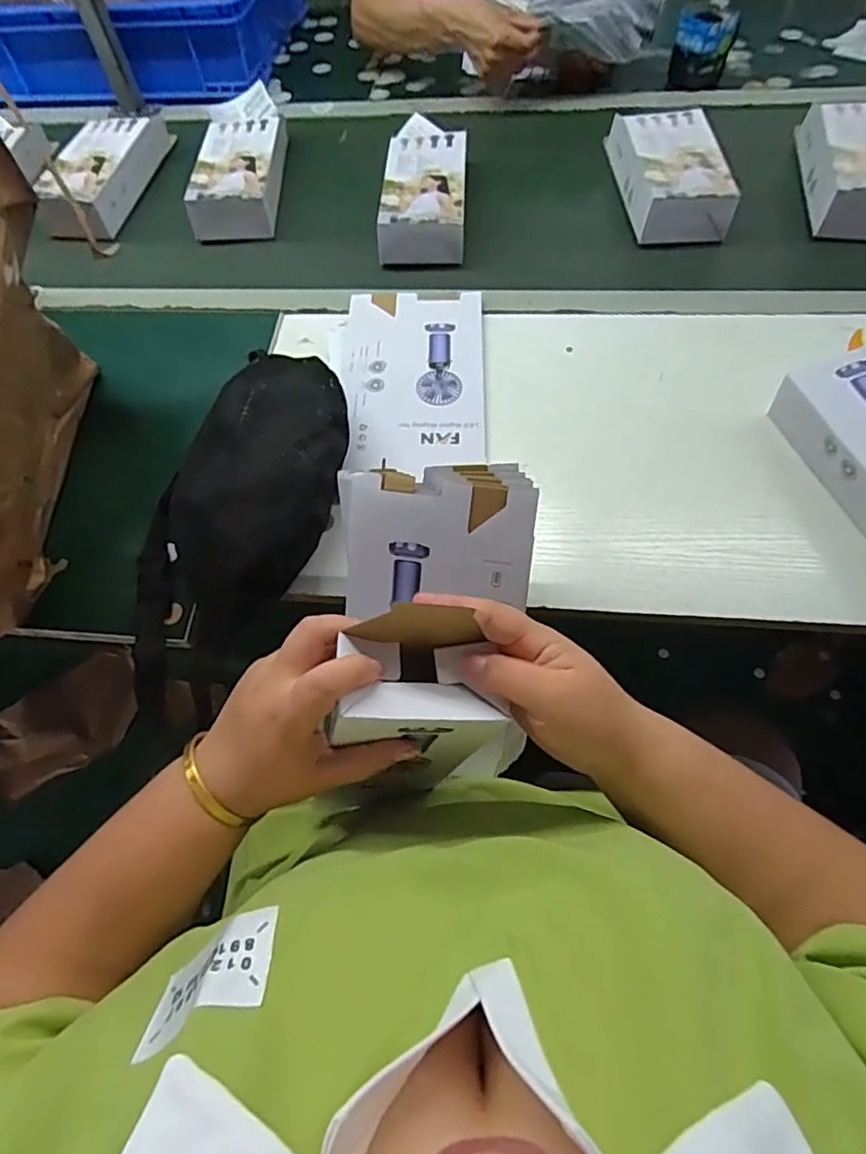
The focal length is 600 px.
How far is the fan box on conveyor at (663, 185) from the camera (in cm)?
70.4
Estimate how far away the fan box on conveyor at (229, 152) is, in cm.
78.0
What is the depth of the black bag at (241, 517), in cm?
52.1
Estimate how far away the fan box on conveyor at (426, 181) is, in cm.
72.6
